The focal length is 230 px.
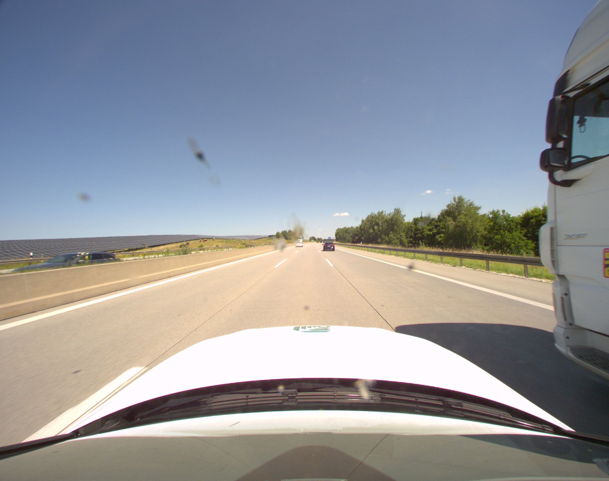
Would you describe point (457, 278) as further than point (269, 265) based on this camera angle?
No

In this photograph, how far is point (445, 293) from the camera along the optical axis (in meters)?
6.34

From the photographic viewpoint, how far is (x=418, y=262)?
1554cm

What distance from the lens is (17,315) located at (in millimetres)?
4866

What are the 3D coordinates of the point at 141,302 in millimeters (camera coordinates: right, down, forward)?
(-4316, 1611, 5893)

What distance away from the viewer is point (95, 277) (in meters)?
6.82

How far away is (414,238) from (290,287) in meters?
63.8

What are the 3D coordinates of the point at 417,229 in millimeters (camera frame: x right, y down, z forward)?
(31471, -2805, 65712)

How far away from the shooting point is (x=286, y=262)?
1620 centimetres

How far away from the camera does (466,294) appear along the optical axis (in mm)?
6236

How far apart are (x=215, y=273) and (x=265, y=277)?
311 cm

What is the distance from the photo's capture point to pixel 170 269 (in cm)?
1045

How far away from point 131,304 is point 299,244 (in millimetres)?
53879

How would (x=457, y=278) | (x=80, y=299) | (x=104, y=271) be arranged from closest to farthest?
(x=80, y=299)
(x=104, y=271)
(x=457, y=278)

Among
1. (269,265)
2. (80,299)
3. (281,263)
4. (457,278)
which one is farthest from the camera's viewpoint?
(281,263)

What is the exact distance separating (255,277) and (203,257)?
5805 mm

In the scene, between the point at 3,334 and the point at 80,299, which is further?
the point at 80,299

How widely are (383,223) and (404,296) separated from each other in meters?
72.2

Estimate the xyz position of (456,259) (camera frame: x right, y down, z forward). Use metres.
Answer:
(9.70, 1.35, 14.97)

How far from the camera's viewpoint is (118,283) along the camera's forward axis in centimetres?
750

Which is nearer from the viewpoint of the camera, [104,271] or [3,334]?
[3,334]

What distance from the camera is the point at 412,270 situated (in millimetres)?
11383

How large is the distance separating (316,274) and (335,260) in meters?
7.58
